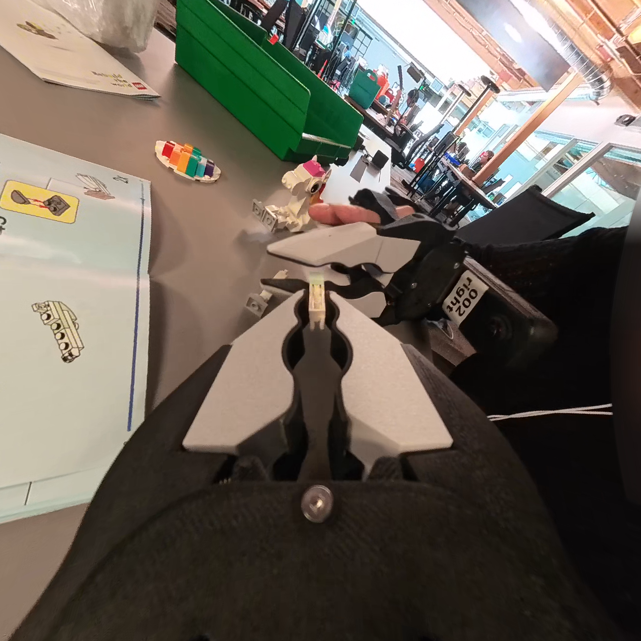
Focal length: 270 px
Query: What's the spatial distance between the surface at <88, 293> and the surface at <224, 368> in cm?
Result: My estimate is 10.5 cm.
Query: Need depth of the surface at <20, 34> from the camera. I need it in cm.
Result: 27.2 cm, roughly.
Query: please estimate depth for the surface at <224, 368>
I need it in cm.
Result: 8.6 cm from the camera.
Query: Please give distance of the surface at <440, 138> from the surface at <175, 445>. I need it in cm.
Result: ~612.7 cm
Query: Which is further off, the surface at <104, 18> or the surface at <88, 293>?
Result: The surface at <104, 18> is deeper.
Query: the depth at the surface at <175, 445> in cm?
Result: That's 6.4 cm.
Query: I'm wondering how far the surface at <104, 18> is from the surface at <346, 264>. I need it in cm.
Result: Close to 45.0 cm.
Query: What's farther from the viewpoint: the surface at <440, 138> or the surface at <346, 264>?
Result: The surface at <440, 138> is deeper.
